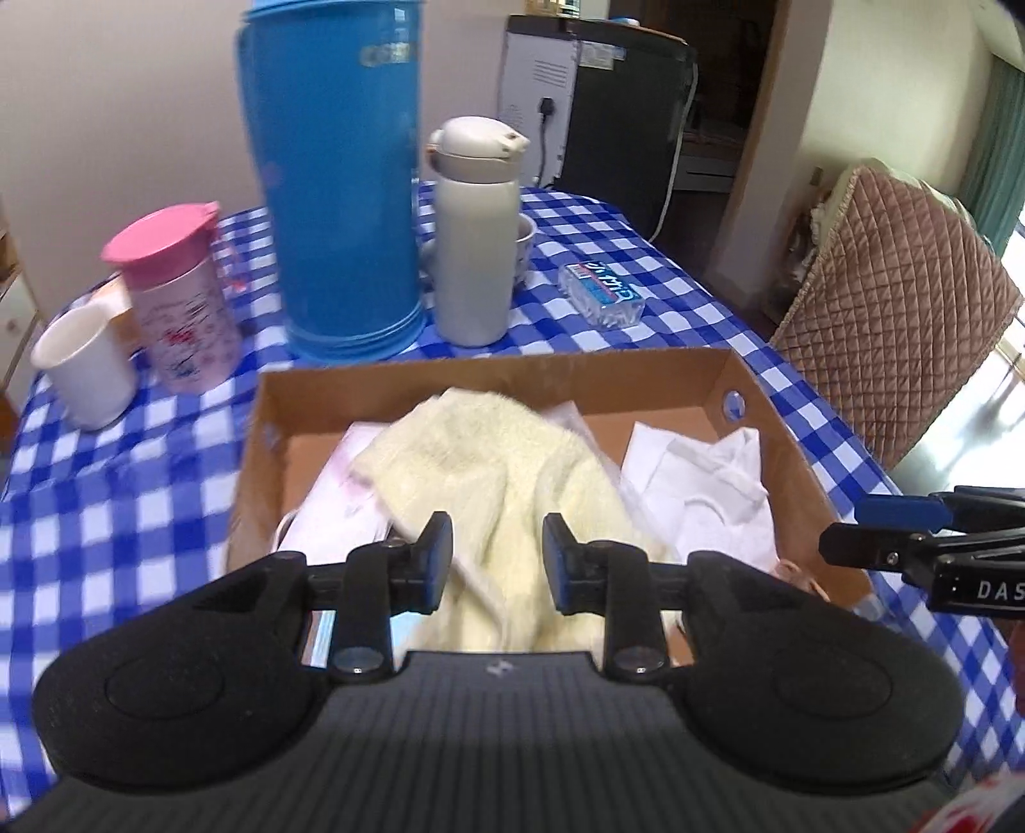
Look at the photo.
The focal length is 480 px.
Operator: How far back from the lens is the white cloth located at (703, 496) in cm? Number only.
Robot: 28.5
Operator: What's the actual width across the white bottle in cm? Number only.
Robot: 6.3
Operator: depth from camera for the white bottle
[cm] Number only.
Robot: 29.6
